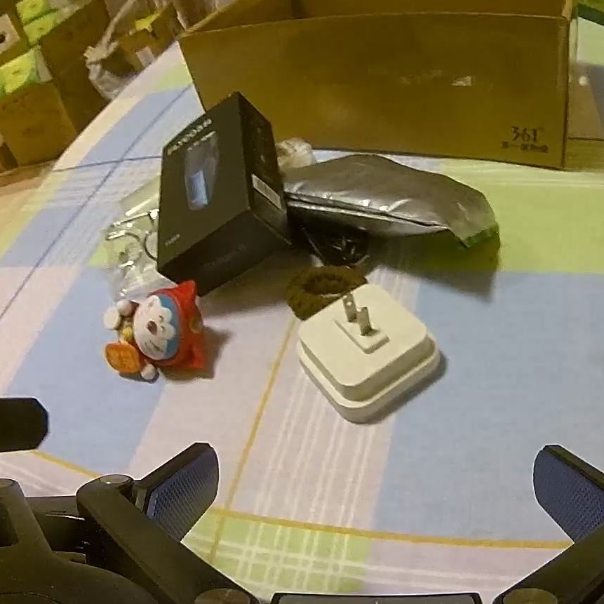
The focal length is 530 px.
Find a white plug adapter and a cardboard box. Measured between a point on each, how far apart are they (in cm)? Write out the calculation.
White plug adapter: at (367, 350), depth ~ 26.4 cm
Cardboard box: at (433, 56), depth ~ 34.7 cm
Offset in the image plane ~ 21.4 cm
Depth offset = 34.7 - 26.4 = 8.3 cm
Straight-line distance = sqrt(offset in the image plane**2 + depth offset**2) = sqrt(21.4**2 + 8.3**2) = 23.0 cm
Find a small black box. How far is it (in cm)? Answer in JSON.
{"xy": [222, 214], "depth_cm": 29.6}
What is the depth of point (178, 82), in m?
0.649
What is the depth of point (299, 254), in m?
0.366
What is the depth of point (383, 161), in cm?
35.2
